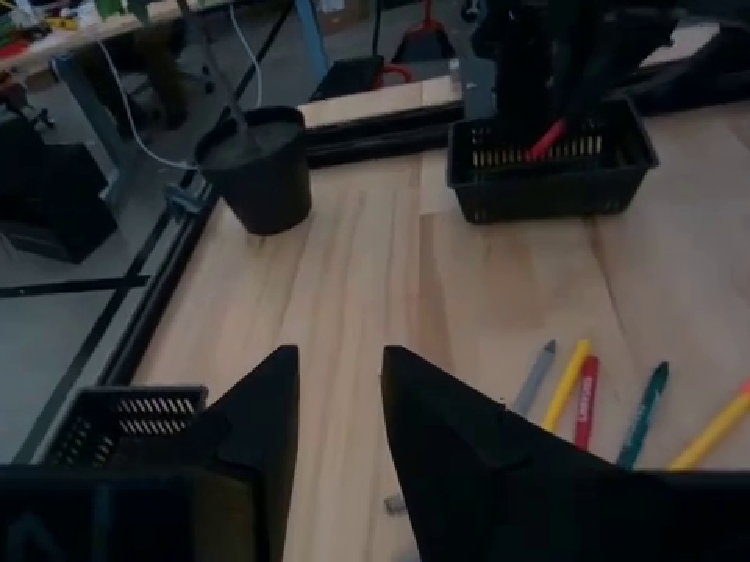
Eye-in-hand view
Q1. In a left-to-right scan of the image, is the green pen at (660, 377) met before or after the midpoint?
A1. after

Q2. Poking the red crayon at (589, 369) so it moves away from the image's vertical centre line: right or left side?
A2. left

